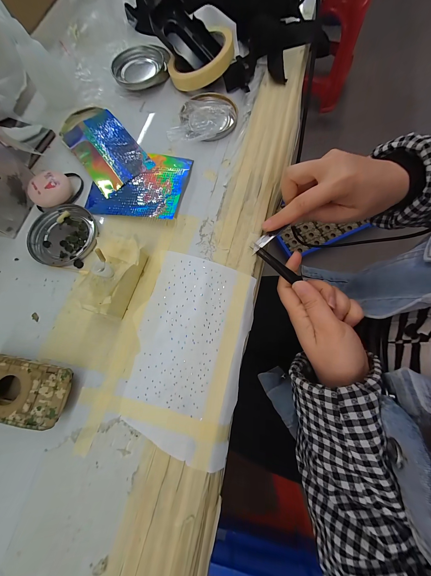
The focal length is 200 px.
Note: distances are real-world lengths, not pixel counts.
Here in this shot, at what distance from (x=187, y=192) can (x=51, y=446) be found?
0.990ft

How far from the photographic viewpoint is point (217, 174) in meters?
0.264

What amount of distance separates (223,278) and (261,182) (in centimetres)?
13.4

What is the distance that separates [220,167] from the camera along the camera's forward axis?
0.877ft

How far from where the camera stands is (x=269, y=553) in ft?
1.072

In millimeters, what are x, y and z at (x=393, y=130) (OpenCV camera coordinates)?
(1290, -1138, 1466)

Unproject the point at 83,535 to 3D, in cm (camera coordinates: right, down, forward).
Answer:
(-10.9, 20.4, 16.7)

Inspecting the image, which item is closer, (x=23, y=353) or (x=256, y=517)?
(x=23, y=353)

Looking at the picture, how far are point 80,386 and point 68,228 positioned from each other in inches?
7.23

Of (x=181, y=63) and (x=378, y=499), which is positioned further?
(x=181, y=63)

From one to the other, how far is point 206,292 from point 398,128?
2130mm

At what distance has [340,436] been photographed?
0.166m

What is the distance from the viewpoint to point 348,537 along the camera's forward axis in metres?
0.175

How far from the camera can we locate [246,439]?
31.0 centimetres

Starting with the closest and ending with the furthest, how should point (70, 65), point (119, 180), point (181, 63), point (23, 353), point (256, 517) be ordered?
point (23, 353) < point (119, 180) < point (181, 63) < point (70, 65) < point (256, 517)

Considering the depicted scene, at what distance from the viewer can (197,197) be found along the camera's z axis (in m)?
0.257

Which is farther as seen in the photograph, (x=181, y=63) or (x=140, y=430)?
(x=181, y=63)

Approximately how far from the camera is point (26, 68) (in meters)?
0.266

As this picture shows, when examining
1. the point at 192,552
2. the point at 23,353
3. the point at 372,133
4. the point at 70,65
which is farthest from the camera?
the point at 372,133

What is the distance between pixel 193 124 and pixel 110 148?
11.5 cm

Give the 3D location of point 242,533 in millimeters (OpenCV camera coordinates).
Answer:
(46, 419, 346)

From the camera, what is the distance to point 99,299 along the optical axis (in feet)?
0.618

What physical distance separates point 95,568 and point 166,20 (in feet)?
2.040
